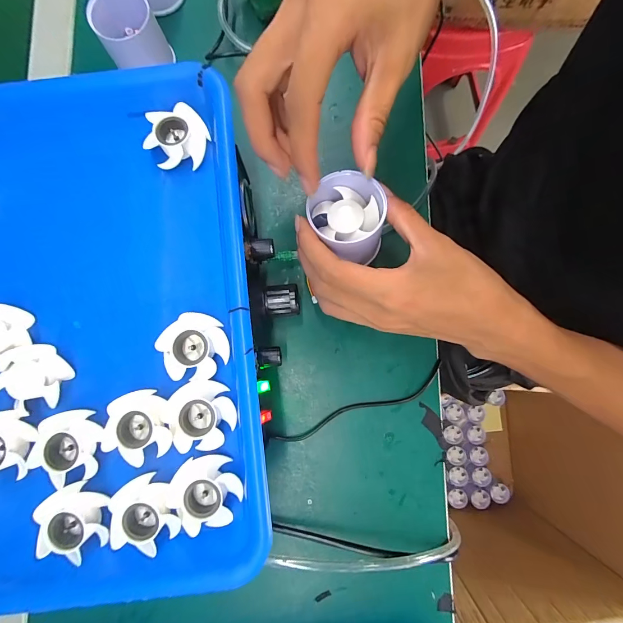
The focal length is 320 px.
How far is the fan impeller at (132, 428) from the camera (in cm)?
20.6
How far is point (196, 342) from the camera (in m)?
0.205
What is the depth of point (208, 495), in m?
0.196
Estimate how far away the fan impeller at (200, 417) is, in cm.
20.7
